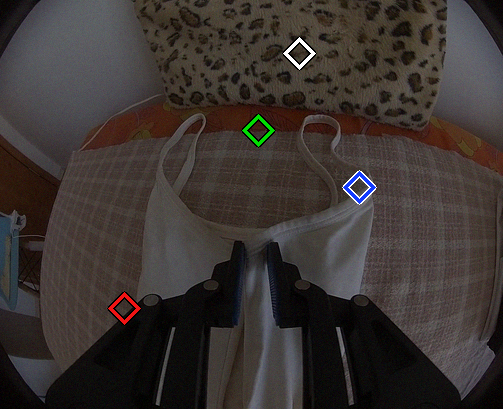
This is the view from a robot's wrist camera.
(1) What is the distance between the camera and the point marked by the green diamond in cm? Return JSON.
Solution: {"value_cm": 21}
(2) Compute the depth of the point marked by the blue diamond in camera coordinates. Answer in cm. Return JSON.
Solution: {"value_cm": 15}
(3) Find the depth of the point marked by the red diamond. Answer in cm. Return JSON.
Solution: {"value_cm": 15}
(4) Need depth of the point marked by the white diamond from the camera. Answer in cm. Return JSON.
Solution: {"value_cm": 15}
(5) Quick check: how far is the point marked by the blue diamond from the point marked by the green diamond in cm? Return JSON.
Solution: {"value_cm": 12}
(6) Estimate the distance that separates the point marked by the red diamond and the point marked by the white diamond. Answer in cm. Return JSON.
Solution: {"value_cm": 32}
